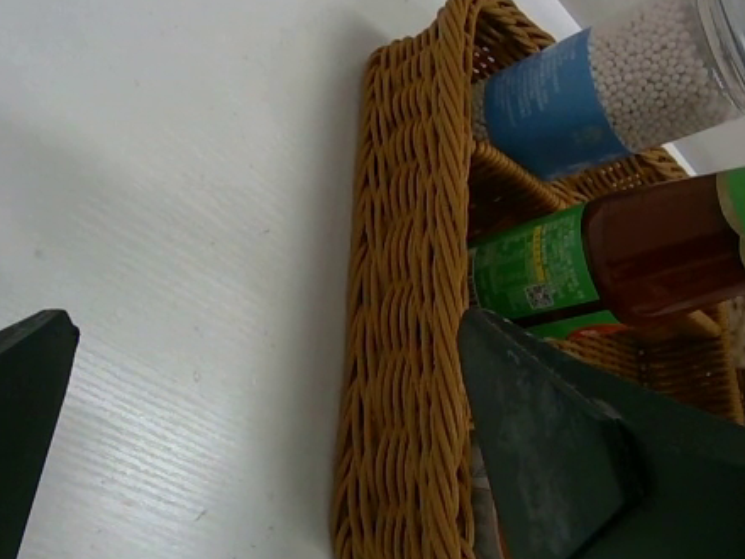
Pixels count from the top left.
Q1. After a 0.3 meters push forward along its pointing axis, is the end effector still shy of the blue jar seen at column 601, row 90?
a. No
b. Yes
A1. a

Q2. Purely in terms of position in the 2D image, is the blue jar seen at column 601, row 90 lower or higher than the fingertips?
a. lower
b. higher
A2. b

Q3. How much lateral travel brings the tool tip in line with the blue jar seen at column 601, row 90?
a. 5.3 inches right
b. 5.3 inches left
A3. a

